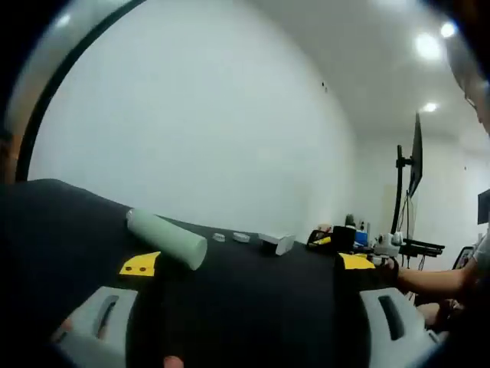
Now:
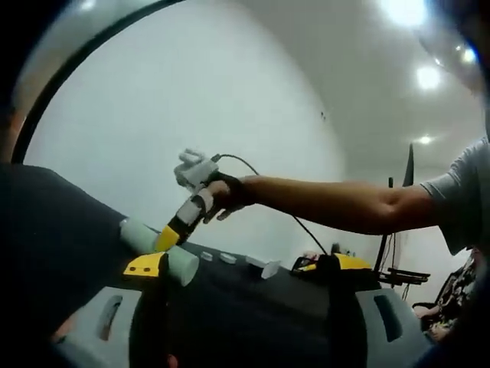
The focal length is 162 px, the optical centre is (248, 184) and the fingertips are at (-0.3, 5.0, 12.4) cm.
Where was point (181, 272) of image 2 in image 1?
[188, 257]
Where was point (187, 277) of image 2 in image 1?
[196, 262]
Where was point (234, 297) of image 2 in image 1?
[243, 283]
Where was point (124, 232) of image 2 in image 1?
[131, 223]
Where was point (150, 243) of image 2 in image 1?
[158, 231]
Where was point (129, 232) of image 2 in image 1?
[135, 223]
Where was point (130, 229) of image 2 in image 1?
[136, 220]
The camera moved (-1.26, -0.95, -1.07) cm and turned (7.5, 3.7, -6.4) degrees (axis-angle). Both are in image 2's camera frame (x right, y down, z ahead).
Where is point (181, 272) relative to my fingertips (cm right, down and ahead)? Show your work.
In image 1: (188, 257)
Lens distortion: too large to triangulate
Depth by eye: about 19.8 cm
Right of the camera: about -9.8 cm
Down from the camera: about 13.0 cm
From the fingertips = (right, down, depth) - fingertips = (-9.8, 13.0, 19.8) - (-0.3, 5.0, 12.4) = (-9.5, 8.0, 7.4) cm
Between the fingers? no
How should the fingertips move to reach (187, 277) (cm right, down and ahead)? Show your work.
In image 1: (196, 262)
Lens distortion: too large to triangulate
Depth by eye: about 21.2 cm
Right of the camera: about -9.7 cm
Down from the camera: about 14.8 cm
From the fingertips = (right, down, depth) - fingertips = (-9.7, 14.8, 21.2) - (-0.3, 5.0, 12.4) = (-9.4, 9.8, 8.8) cm
Between the fingers? no
